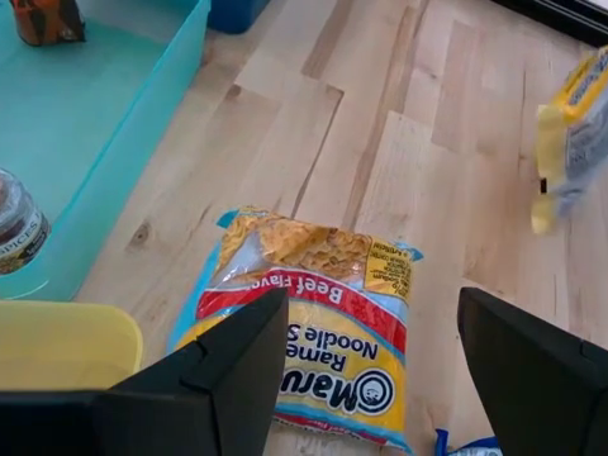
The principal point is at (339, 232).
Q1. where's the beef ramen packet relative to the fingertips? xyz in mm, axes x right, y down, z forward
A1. (-27, 31, 89)

